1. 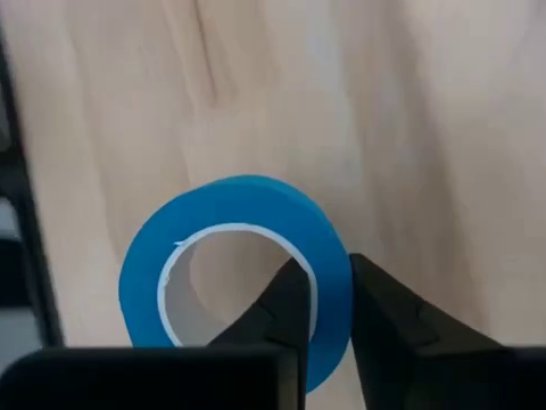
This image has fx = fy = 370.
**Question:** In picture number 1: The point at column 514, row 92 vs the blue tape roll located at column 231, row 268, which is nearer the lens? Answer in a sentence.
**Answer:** The nearer one is the point at column 514, row 92.

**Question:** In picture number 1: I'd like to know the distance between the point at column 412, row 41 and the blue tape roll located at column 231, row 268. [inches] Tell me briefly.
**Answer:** Around 3.9 in.

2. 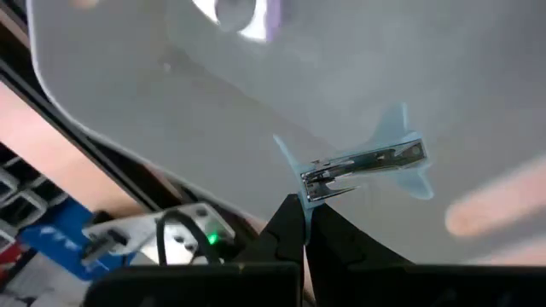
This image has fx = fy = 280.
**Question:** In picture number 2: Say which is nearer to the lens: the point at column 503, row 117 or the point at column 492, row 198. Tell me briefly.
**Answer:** Closer: the point at column 503, row 117

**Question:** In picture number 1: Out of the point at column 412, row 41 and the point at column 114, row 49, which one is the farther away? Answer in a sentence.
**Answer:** The point at column 114, row 49 is farther.

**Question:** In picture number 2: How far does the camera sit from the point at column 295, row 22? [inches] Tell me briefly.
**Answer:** Around 5.8 in.

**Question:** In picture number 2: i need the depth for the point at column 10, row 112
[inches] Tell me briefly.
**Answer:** Approximately 9.9 in.

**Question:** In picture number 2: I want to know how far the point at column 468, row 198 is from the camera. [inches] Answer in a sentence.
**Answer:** The point at column 468, row 198 sits about 8.2 in away.

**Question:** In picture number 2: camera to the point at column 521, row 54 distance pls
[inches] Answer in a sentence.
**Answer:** I'd estimate 5.4 in.

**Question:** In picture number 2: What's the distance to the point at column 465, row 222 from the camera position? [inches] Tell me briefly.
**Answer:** About 8.9 in.

